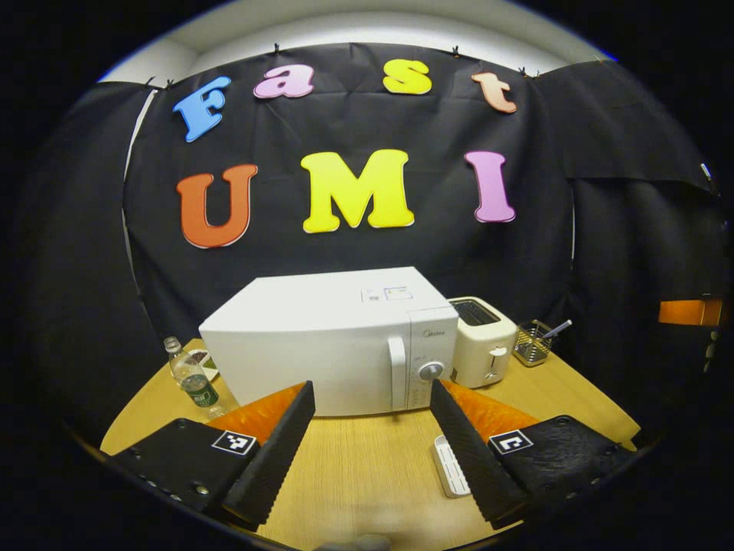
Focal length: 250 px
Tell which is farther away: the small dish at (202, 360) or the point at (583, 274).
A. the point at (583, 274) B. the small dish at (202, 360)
A. the point at (583, 274)
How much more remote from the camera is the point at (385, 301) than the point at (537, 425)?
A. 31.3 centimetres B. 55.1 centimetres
A. 31.3 centimetres
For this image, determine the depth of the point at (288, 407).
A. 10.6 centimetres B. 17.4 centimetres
A. 10.6 centimetres
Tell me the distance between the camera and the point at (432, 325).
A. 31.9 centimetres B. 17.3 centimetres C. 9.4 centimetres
A. 31.9 centimetres
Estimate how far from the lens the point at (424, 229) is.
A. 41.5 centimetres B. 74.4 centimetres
B. 74.4 centimetres
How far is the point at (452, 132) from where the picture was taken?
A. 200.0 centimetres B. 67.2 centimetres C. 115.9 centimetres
B. 67.2 centimetres
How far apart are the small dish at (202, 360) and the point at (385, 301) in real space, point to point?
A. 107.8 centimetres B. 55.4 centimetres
B. 55.4 centimetres
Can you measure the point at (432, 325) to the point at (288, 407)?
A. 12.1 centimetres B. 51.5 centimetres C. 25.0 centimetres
C. 25.0 centimetres
